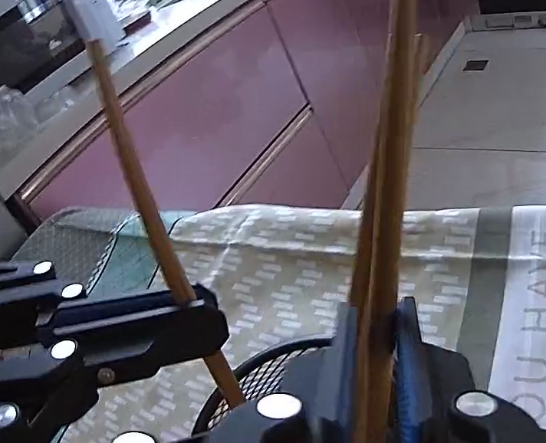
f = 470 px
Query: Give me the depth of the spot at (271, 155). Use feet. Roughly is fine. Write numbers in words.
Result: four feet
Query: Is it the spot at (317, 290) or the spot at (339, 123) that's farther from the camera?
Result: the spot at (339, 123)
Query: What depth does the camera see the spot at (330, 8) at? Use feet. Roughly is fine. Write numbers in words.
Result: four feet
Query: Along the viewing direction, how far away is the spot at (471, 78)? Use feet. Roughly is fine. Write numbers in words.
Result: six feet
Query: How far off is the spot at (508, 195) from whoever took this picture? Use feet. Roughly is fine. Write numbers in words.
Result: four feet
